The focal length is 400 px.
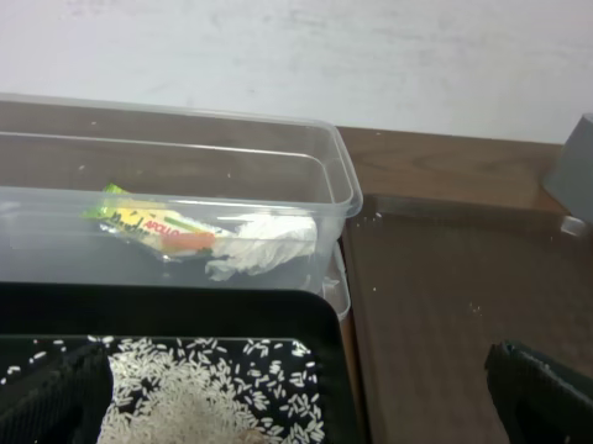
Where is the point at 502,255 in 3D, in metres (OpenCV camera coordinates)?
(0.204, 0.034, 0.395)

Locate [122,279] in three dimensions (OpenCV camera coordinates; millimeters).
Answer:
(-123, 41, 283)

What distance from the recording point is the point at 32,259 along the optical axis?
0.873 feet

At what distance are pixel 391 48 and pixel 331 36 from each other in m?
0.085

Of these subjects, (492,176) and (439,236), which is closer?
(439,236)

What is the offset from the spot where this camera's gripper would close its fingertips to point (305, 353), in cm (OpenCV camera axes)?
(0.7, 5.7, 18.3)

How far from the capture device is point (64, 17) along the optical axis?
0.498 meters

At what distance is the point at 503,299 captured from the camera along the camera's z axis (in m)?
0.347

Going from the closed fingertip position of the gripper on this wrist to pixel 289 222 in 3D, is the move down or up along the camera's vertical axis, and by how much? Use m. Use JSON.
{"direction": "up", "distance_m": 0.033}

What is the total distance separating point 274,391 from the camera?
0.252 meters

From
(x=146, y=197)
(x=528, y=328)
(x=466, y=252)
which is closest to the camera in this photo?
(x=146, y=197)

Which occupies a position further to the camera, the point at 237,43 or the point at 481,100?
the point at 481,100

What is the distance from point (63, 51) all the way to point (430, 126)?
1.737 ft

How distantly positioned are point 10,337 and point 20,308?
0.078ft

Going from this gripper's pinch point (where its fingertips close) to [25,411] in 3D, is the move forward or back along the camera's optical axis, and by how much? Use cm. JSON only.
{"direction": "back", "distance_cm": 2.4}

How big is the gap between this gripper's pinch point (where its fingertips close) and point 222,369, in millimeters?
183

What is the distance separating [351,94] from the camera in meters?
0.587

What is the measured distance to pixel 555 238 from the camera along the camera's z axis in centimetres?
42.9

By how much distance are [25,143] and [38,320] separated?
16.4 centimetres

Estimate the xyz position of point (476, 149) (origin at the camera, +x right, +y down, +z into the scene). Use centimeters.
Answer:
(27.3, -11.0, 60.7)

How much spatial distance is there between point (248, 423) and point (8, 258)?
19.1cm

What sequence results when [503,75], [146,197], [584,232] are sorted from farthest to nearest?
[503,75] → [584,232] → [146,197]

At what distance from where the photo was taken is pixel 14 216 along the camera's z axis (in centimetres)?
24.0

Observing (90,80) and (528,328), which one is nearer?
(528,328)

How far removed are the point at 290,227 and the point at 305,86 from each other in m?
0.365

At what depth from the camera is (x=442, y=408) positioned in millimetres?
257

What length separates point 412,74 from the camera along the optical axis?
57.8cm
